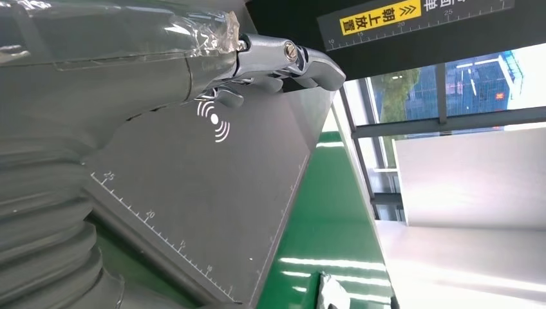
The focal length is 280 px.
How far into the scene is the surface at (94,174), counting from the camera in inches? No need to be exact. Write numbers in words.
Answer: Eight inches.
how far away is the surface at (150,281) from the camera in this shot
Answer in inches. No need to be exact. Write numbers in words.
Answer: Eleven inches.
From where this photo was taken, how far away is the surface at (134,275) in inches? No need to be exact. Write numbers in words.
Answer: Ten inches.
